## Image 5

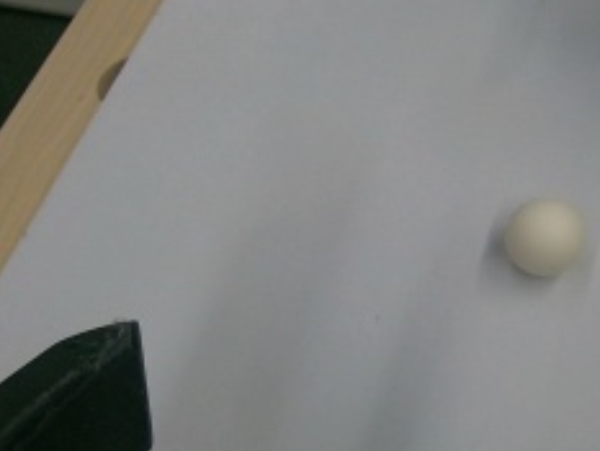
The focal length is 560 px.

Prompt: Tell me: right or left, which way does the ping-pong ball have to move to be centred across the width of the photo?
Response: left

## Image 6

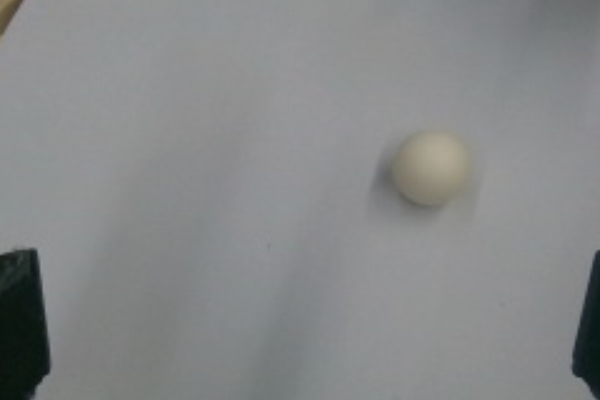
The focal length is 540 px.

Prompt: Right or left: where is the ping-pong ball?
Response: right

